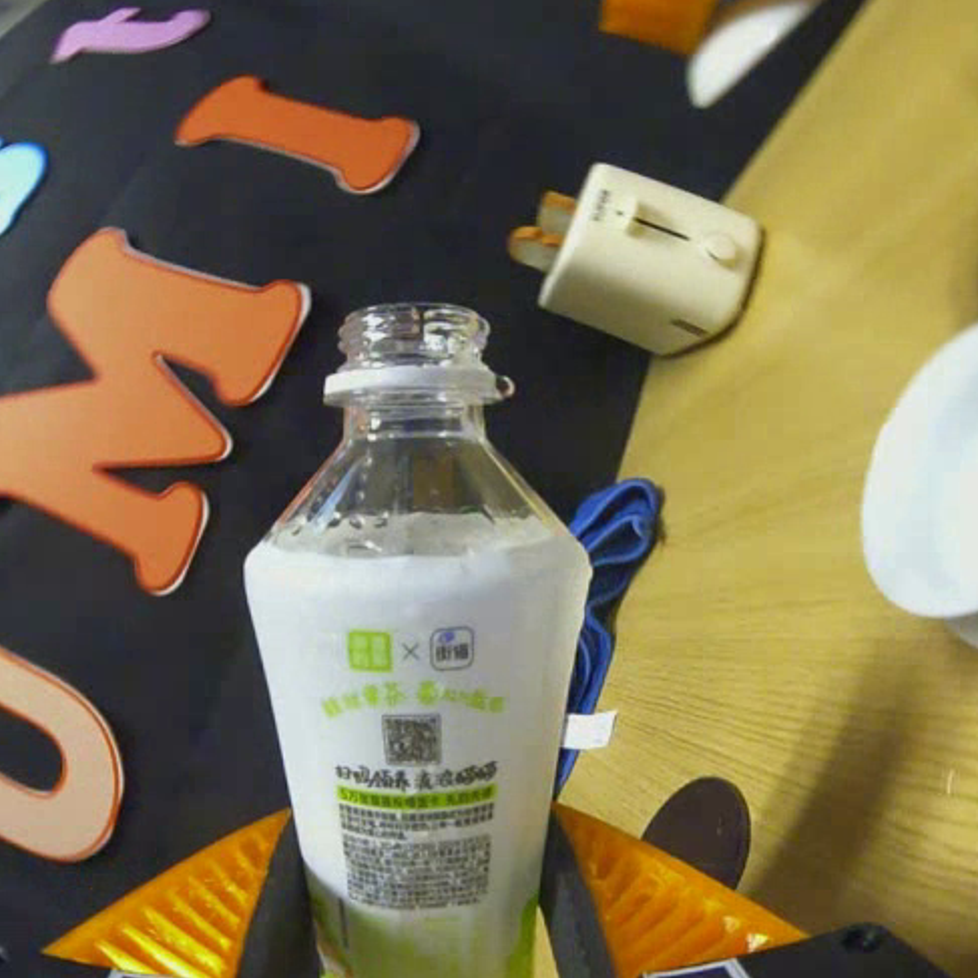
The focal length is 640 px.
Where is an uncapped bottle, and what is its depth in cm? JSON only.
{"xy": [420, 681], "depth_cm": 8.8}
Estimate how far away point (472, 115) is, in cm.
56.2
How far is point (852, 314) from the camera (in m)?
0.242
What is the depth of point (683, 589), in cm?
33.0
